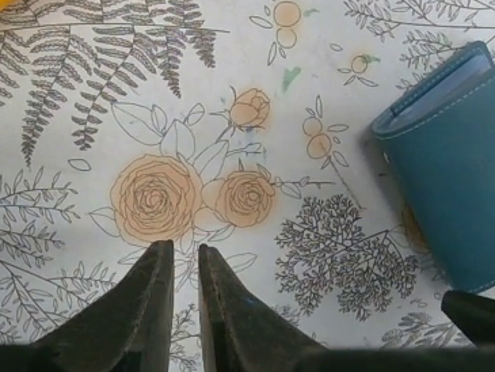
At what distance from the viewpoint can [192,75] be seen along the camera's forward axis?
22.3 cm

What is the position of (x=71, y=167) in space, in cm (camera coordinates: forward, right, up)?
(21.0, -7.2, 0.7)

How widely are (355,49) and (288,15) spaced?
0.038m

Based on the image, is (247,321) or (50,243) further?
(50,243)

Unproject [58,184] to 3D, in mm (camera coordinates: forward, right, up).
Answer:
(209, -77, 0)

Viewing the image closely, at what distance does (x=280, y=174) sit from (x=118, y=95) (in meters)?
0.081

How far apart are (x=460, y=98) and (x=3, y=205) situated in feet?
0.648

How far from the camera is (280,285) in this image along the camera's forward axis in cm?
25.7

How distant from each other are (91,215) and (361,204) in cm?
13.0

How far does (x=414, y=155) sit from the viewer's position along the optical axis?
0.247 meters

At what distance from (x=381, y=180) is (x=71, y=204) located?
0.149m

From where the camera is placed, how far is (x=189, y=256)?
236 mm

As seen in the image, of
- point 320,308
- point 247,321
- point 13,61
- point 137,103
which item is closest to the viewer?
point 247,321

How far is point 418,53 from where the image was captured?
26.5 centimetres

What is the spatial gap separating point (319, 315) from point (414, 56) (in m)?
0.134

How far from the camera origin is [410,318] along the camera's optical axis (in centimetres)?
29.1

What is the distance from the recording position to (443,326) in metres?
0.300

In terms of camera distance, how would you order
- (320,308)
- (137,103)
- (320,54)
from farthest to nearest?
(320,308) > (320,54) > (137,103)

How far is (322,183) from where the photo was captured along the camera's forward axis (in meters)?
0.256

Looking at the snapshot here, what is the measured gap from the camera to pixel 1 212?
0.202m

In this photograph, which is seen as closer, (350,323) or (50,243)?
(50,243)

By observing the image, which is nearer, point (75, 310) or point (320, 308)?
point (75, 310)

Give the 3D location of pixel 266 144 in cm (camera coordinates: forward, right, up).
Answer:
(24.2, 0.8, 1.9)
